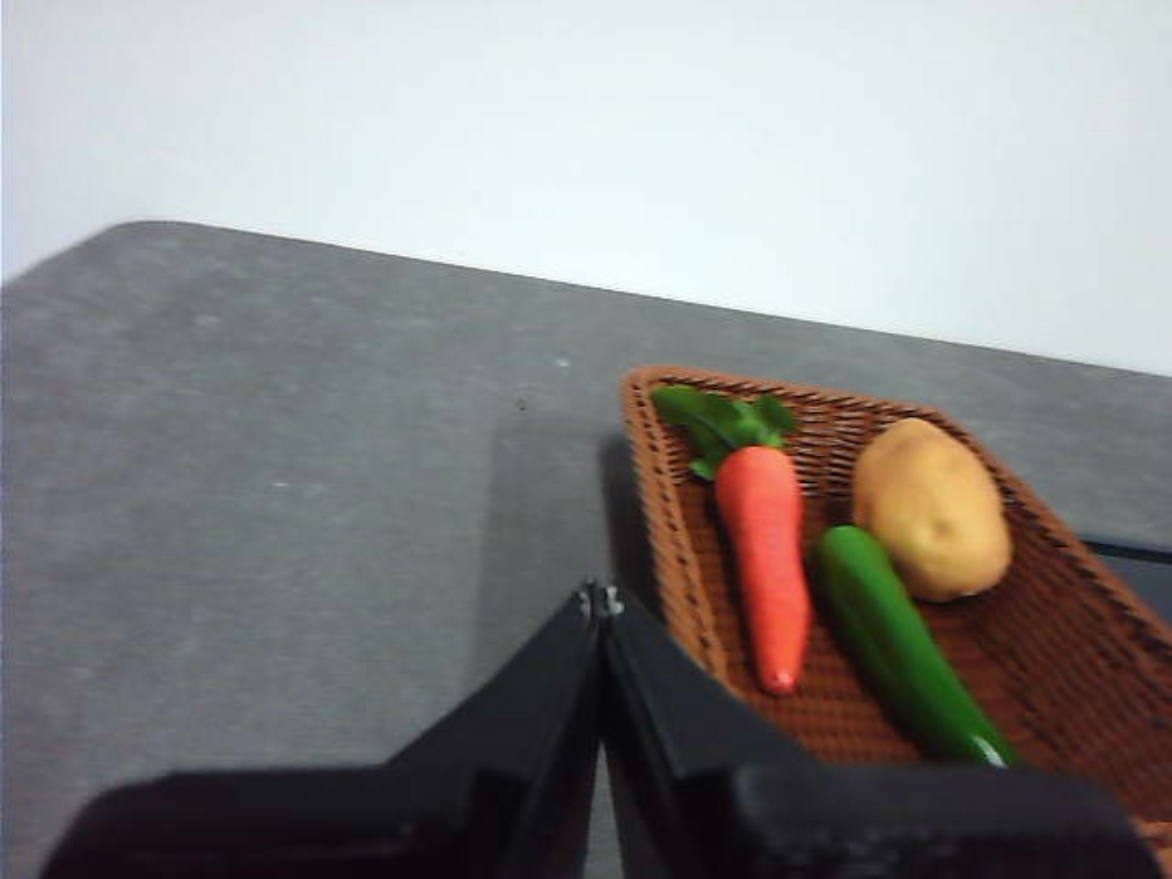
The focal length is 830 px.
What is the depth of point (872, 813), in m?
0.05
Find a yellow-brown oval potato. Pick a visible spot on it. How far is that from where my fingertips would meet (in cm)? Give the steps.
Where the fingertips would meet: pixel (599, 608), depth ~ 13.3 cm
Yellow-brown oval potato: pixel (933, 508), depth ~ 36.2 cm
Ahead = object depth - fingertip depth = 36.2 - 13.3 = 22.9 cm
Right of the fingertips ~ 14.5 cm
Down from the fingertips ~ 0.3 cm
Total distance = sqrt(ahead**2 + right**2 + down**2) = sqrt(22.9**2 + 14.5**2 + 0.3**2) = 27.1 cm
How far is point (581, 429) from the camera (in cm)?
50.5
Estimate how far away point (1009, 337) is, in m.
0.84
